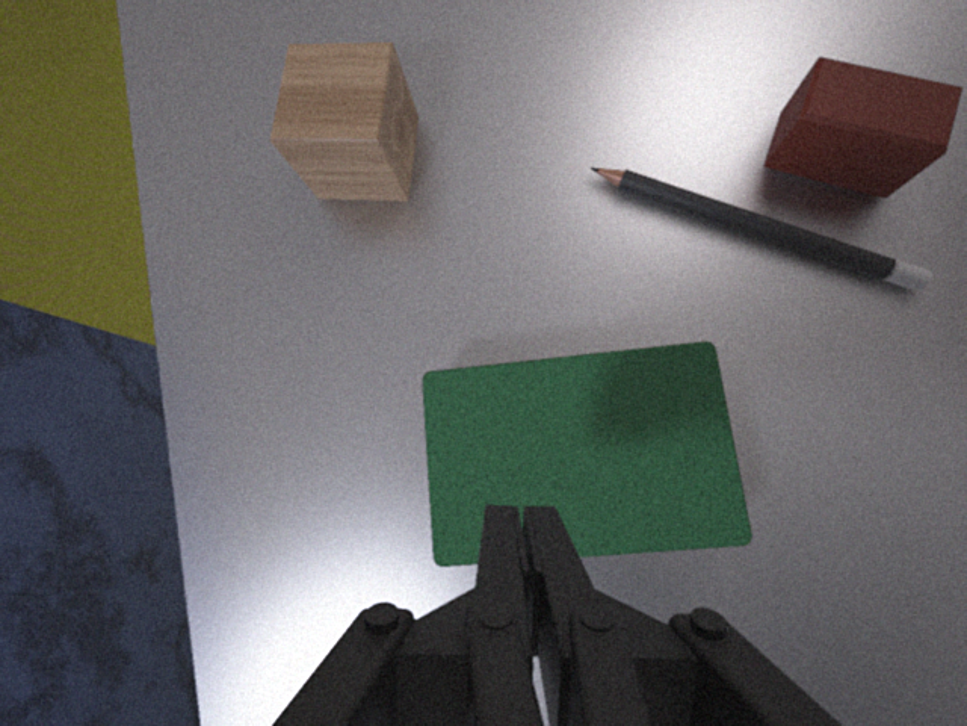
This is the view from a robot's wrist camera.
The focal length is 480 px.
- Wrist camera up/down from the tool axis toward the block located at (x=346, y=120): up
- the pen located at (x=769, y=229) horizontal offset from tool tip (centimetres): right 10
- estimated depth of the block located at (x=346, y=120) (centimetres): 17
